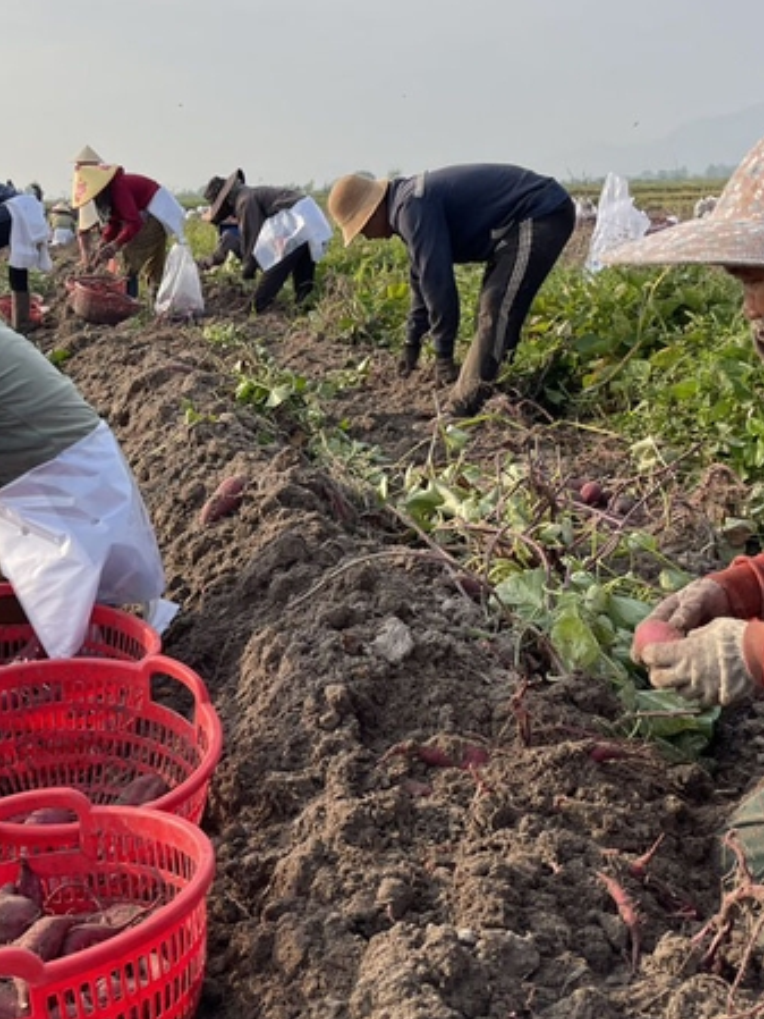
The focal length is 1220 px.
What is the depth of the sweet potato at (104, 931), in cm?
210.3
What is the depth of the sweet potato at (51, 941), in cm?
203.7
